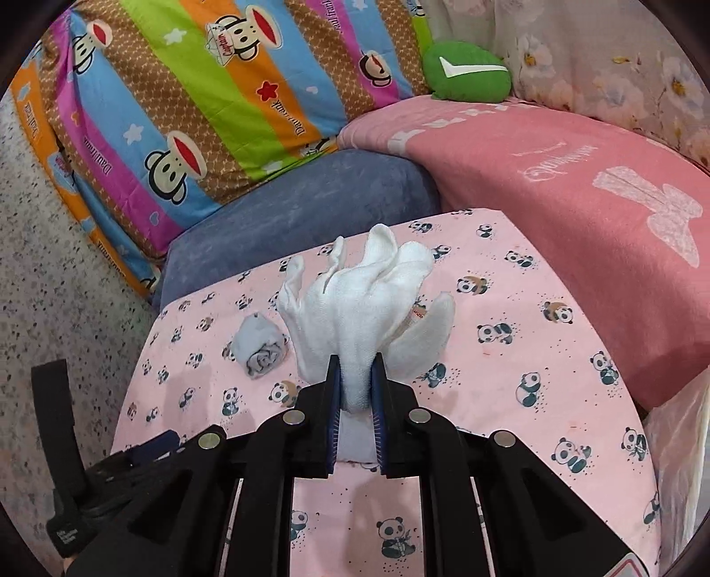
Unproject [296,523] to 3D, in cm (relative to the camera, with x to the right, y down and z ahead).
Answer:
(-4.9, 18.4, 16.6)

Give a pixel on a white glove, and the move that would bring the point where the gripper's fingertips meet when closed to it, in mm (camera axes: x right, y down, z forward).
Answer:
(364, 302), offset (2, -35, -3)

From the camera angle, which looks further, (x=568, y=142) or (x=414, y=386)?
(x=568, y=142)

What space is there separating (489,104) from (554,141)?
39.1cm

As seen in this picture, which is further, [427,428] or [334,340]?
[334,340]

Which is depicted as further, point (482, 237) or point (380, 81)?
point (380, 81)

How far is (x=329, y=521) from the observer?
163mm

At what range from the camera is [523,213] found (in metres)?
0.36

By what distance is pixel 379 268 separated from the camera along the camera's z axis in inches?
5.41

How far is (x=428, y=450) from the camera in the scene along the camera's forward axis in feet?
0.21

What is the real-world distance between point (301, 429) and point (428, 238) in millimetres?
332

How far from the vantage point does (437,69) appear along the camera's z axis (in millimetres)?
746

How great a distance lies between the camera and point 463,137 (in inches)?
19.39

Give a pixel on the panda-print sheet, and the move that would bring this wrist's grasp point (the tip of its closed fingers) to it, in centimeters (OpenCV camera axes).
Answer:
(533, 369), offset (15.2, 2.4, 7.0)

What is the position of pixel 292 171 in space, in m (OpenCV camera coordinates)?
(-0.215, -0.425, 0.830)

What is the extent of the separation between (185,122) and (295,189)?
0.41 m

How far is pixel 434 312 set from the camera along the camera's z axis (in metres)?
0.14

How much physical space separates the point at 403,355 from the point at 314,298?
0.05m

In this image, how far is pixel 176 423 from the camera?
266 mm
